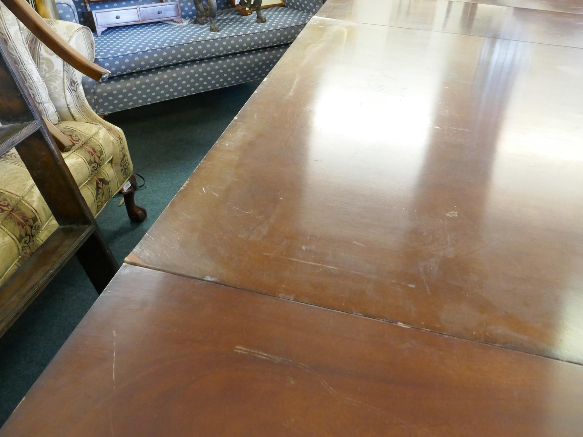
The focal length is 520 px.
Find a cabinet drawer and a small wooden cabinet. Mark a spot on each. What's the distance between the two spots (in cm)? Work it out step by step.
Cabinet drawer: pixel (116, 16), depth ≈ 243.1 cm
Small wooden cabinet: pixel (131, 15), depth ≈ 246.7 cm
Gap in the image plane ≈ 6.2 cm
Depth gap = 246.7 - 243.1 = 3.6 cm
Distance = √(gap in the image plane² + depth gap²) = √(6.2² + 3.6²) = 7.2 cm
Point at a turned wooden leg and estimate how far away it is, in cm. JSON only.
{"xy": [131, 202], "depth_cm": 191.6}
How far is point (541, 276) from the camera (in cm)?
89.6
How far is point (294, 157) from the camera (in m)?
1.07
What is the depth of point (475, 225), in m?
0.96
